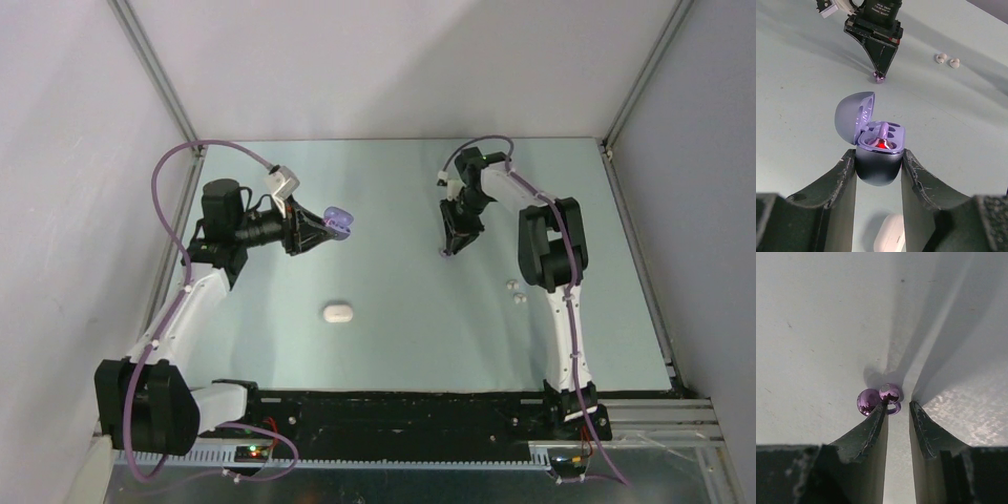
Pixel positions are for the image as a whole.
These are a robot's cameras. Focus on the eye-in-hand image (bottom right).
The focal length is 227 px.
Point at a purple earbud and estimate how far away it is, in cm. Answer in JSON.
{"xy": [877, 399], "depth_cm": 14.6}
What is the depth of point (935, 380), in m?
0.126
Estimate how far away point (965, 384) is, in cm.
12.0
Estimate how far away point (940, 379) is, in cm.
12.4
